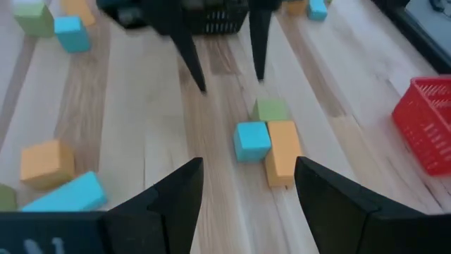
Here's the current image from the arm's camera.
**Question:** If the light blue block at (71, 32) started tipping sideways toward the blue cube at (251, 136), which side of the light blue block at (71, 32), left or right as the camera sees it, would need a brace?
**Answer:** right

**Question:** Suppose the robot picks up the light blue block at (71, 32), then the orange block at (285, 151). Which way does its hand move between the picks, right or left?
**Answer:** right

**Question:** With respect to the orange block at (285, 151), does a leftward slide of the gripper in the camera image move it toward it or away from it?
**Answer:** away from it

